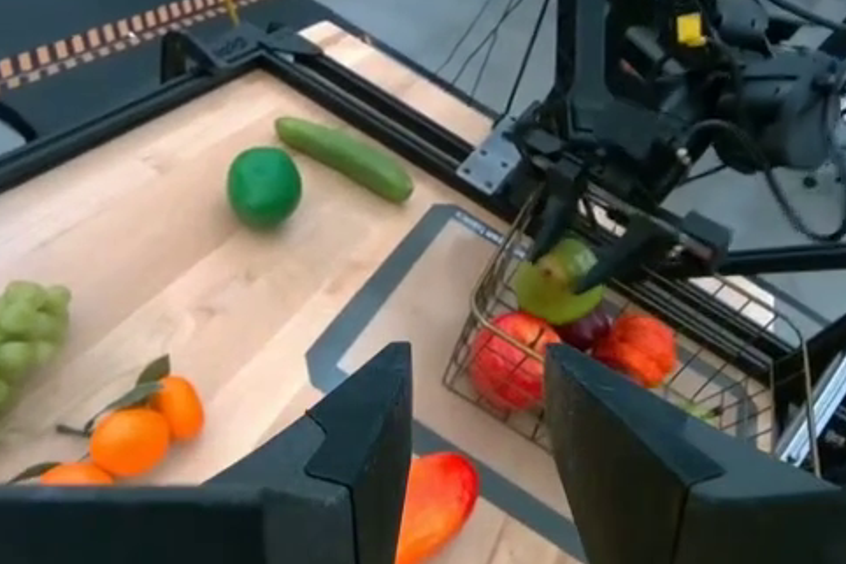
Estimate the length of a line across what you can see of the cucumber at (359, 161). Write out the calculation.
Actual span ≈ 16.3 cm
Endpoints: (279, 118), (412, 190)
Apparent span = √((412 − 279)² + (190 − 118)²) = 151 px
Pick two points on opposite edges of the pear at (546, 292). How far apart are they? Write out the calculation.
Actual span ≈ 7.2 cm
Endpoints: (519, 308), (593, 267)
Apparent span = √((593 − 519)² + (308 − 267)²) = 85 px
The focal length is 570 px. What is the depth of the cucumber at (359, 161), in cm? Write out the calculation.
Distance = focal length × actual span / apparent span = 570 × 16.3 / 151 = 61.5 cm
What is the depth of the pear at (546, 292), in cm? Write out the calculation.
Distance = focal length × actual span / apparent span = 570 × 7.2 / 85 = 48.3 cm
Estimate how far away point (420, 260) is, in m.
0.583
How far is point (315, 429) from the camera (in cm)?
7.1
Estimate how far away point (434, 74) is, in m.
2.538
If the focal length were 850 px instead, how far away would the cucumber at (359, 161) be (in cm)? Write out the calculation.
Distance = focal length × actual span / apparent span = 850 × 16.3 / 151 = 91.8 cm
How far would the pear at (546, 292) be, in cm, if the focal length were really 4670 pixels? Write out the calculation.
Distance = focal length × actual span / apparent span = 4670 × 7.2 / 85 = 395.6 cm
